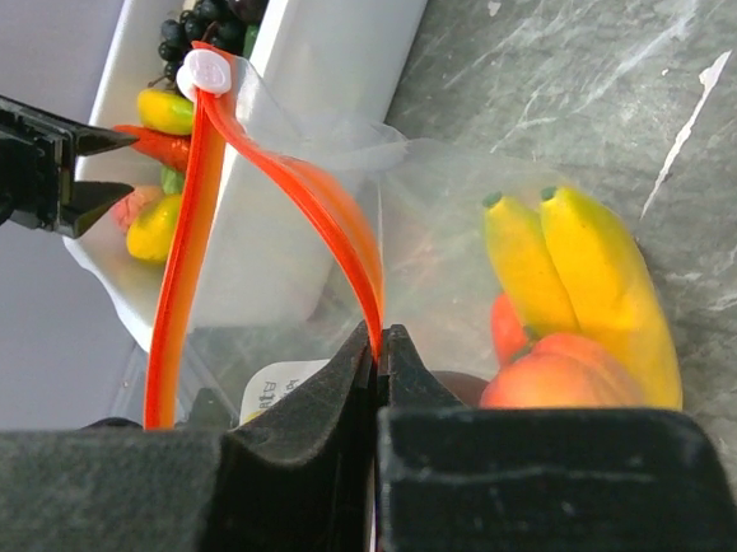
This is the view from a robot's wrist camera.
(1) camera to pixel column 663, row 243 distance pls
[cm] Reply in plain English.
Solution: Close to 29.9 cm.
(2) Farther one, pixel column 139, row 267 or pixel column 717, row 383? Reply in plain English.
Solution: That's pixel column 139, row 267.
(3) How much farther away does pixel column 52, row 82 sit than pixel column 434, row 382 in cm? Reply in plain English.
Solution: 48.0 cm more distance.
